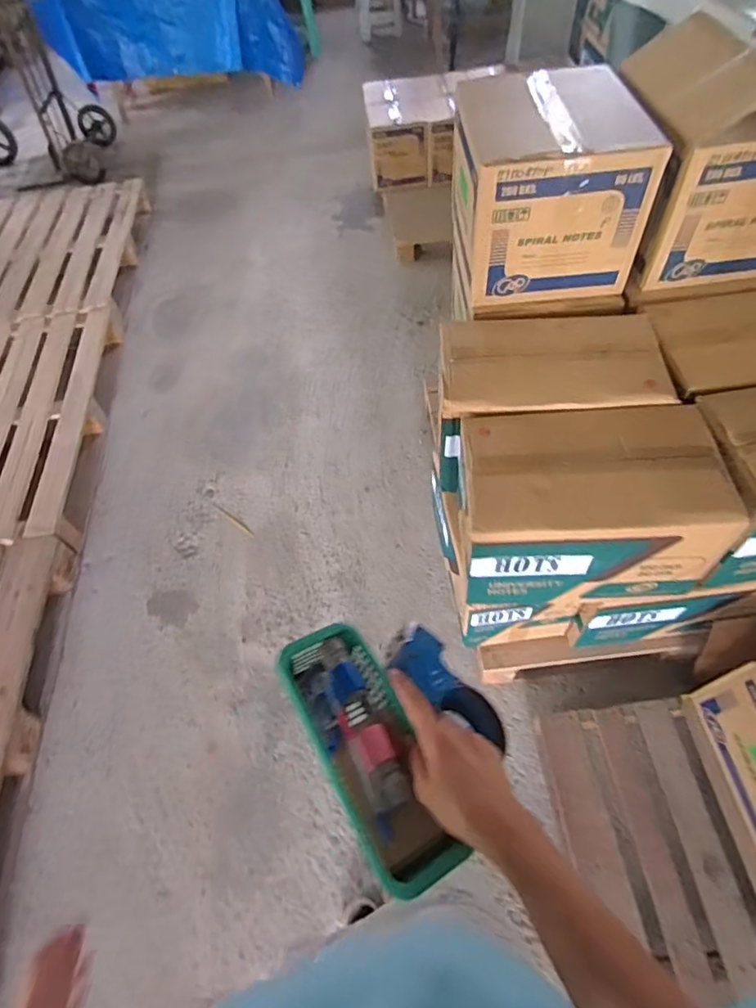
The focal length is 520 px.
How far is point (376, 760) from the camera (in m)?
0.457
